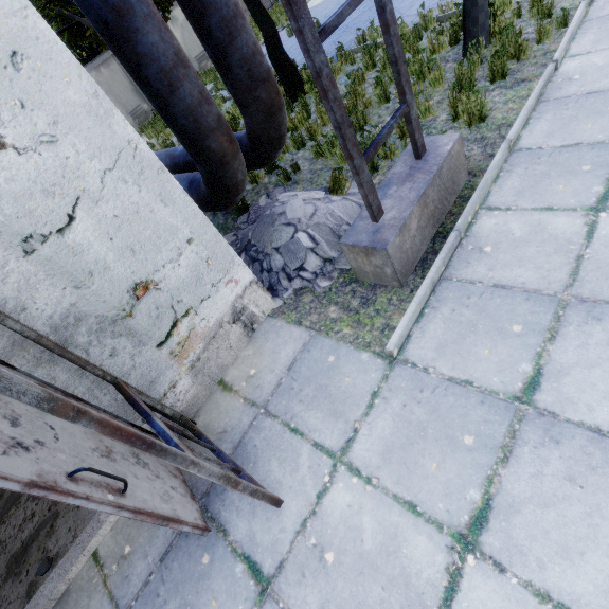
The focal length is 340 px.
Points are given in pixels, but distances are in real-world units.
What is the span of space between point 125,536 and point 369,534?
243 cm

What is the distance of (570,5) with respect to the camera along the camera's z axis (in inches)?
219

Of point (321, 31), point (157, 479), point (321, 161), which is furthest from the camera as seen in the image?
point (321, 161)

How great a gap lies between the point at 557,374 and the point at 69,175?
3861 mm

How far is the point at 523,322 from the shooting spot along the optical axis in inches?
109

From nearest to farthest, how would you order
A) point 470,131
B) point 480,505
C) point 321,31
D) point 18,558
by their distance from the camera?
point 480,505 → point 321,31 → point 18,558 → point 470,131

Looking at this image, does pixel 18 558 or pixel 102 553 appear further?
pixel 18 558

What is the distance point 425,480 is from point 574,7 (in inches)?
292

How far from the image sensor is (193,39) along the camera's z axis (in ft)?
65.9

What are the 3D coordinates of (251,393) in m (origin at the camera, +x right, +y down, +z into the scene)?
(-0.57, 0.95, 3.60)

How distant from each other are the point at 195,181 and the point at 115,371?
2.91 m

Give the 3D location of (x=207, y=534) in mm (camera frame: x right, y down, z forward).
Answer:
(-804, 1890, 2738)

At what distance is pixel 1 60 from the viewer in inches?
85.2

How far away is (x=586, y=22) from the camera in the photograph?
505 cm

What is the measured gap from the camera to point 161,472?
2.93 meters

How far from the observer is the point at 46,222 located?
249 cm

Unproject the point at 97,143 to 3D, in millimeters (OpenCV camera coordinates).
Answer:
(-1616, -1255, 2626)

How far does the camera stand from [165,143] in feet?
42.5

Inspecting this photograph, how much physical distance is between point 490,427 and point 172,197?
10.6ft

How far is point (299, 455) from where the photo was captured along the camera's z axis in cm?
292

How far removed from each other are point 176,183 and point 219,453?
98.7 inches

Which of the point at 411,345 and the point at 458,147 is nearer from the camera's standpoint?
the point at 411,345

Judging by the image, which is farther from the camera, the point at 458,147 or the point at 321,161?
the point at 321,161
